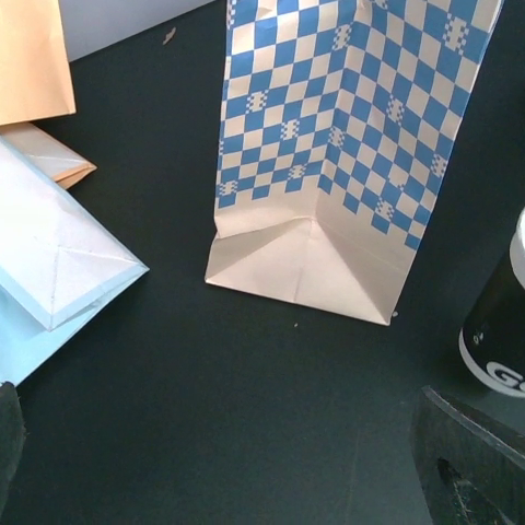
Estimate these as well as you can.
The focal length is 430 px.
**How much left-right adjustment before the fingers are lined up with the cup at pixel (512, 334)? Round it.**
right by 6 in

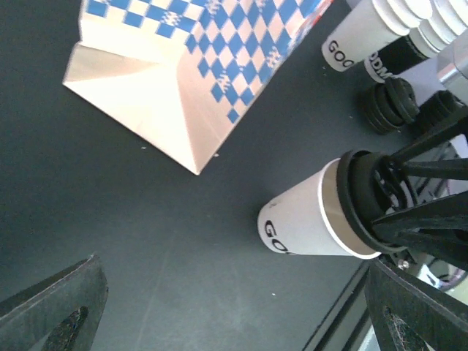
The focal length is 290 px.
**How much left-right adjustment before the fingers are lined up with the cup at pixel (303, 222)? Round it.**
right by 2 in

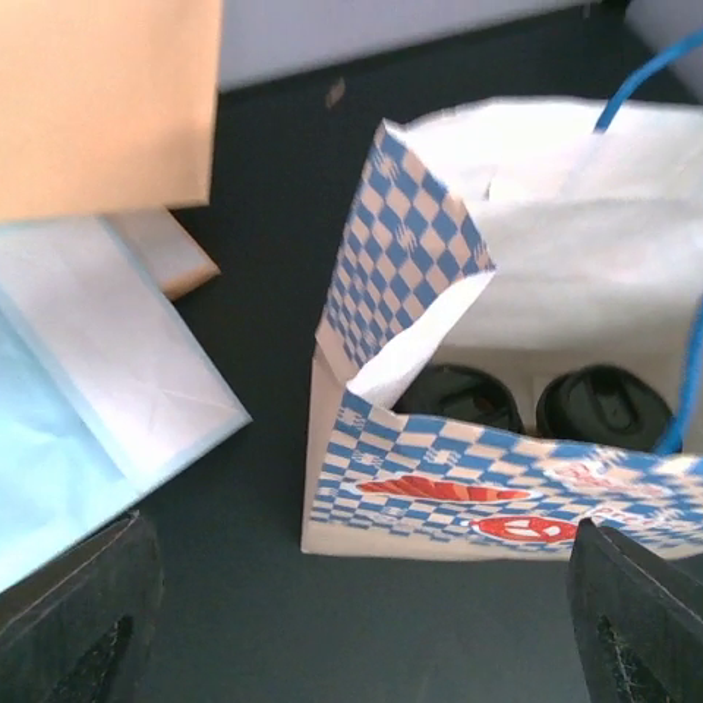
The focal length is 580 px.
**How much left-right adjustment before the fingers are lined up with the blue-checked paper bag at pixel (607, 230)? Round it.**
right by 5 in

